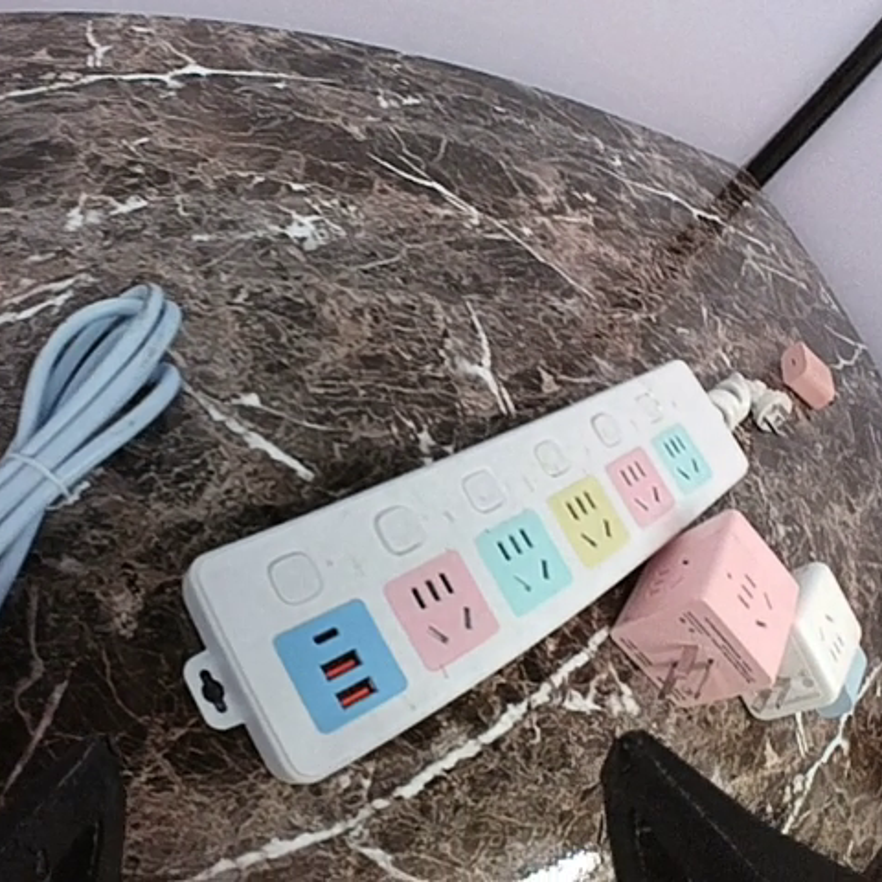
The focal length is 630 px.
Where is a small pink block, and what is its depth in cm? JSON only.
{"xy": [807, 375], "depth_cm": 42.1}
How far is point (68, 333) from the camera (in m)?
0.217
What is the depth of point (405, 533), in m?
0.217
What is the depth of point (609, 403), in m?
0.290
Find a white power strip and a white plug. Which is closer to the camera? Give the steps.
White power strip: at (346, 620), depth ≈ 19.5 cm
White plug: at (827, 633), depth ≈ 23.9 cm
Compare the depths: 19.5 < 23.9
Answer: white power strip
